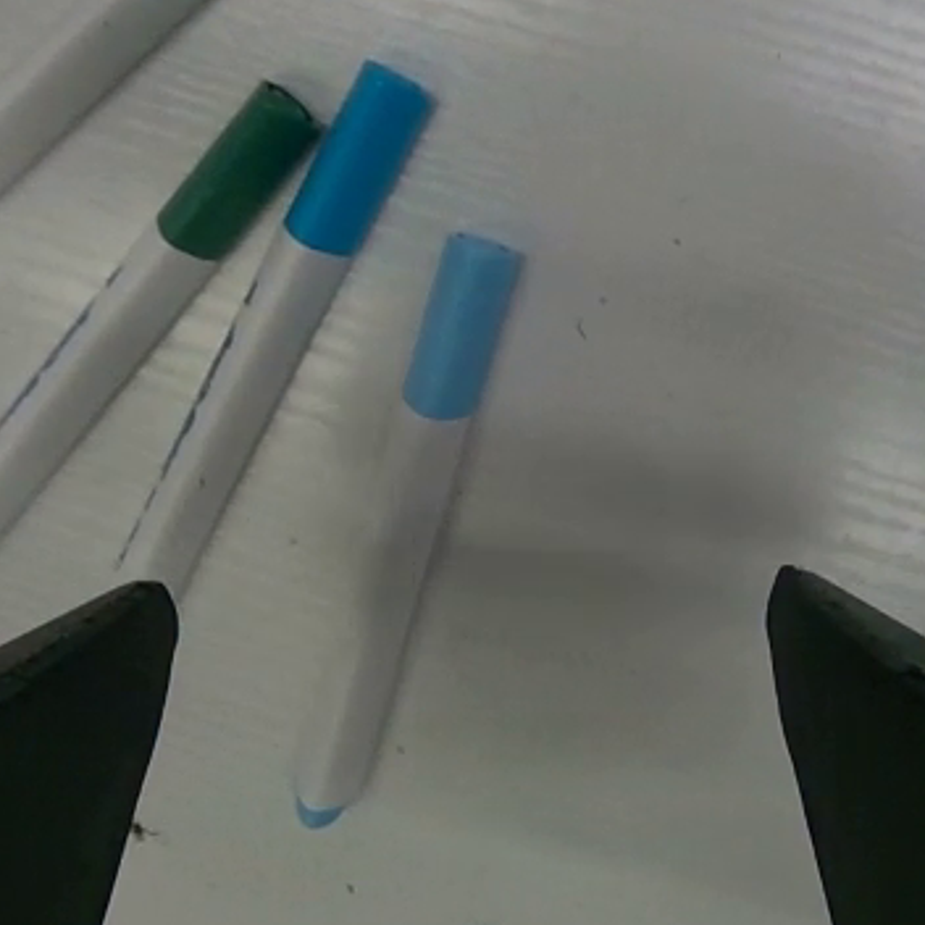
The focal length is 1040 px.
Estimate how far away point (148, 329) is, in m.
0.183
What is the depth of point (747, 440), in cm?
18.1
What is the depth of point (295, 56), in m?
0.169
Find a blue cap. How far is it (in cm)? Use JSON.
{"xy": [356, 169], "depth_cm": 16.7}
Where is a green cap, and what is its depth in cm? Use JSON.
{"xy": [274, 130], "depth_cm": 16.7}
